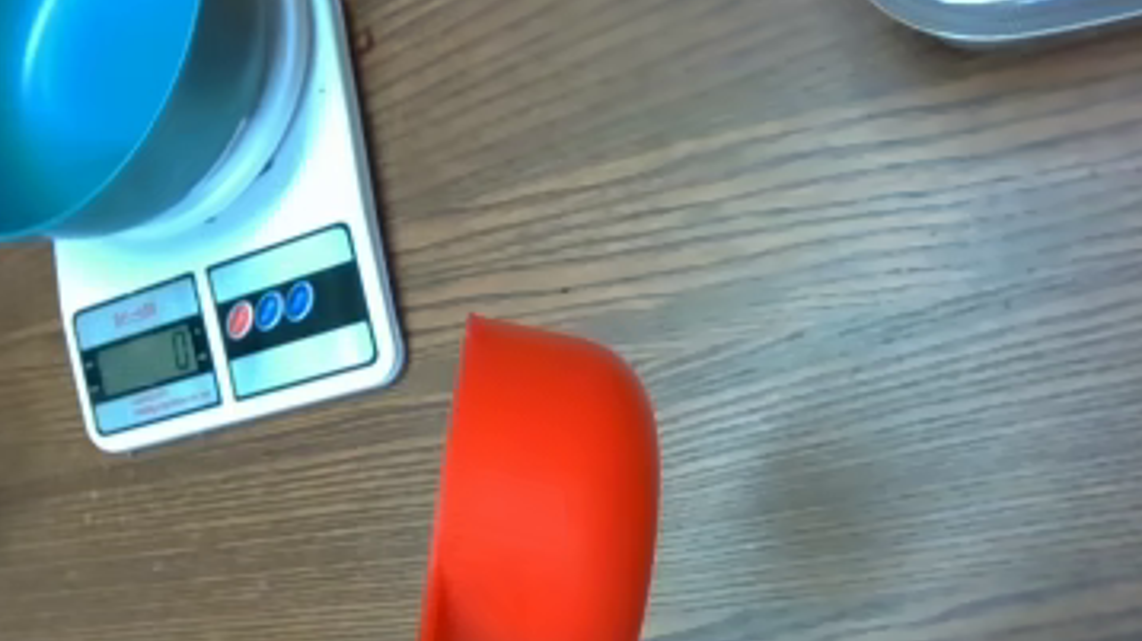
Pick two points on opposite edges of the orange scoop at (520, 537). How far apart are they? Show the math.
Physical span ~ 2.7 cm
Endpoints: (434, 524), (652, 557)
Apparent span = sqrt((652 - 434)**2 + (557 - 524)**2) = 220 px
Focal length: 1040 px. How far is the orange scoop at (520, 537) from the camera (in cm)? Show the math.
Distance from the camera = focal length * physical span / apparent span = 1040 * 2.7 / 220 = 12.8 cm
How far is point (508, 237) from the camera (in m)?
0.386
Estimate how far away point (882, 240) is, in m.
0.331
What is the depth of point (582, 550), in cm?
12.3
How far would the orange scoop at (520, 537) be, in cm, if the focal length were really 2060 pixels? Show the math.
Distance from the camera = focal length * physical span / apparent span = 2060 * 2.7 / 220 = 25.3 cm
